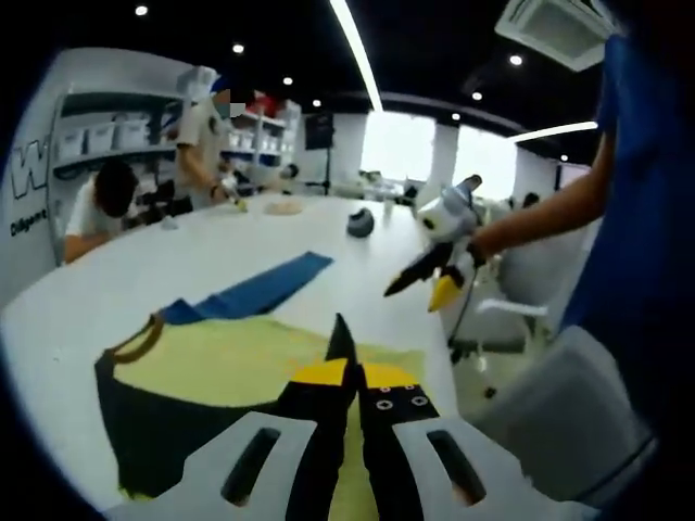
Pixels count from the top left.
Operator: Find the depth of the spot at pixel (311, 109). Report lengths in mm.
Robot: The camera is 4564 millimetres from the spot at pixel (311, 109).
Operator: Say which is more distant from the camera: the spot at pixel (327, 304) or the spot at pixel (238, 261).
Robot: I think the spot at pixel (238, 261).
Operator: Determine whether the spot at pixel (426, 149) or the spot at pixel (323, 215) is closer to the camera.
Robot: The spot at pixel (323, 215) is the nearer one.
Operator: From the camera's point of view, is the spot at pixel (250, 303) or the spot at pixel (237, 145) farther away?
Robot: Looks like the spot at pixel (237, 145).
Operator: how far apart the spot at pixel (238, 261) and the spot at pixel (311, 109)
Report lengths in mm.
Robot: 5438 millimetres
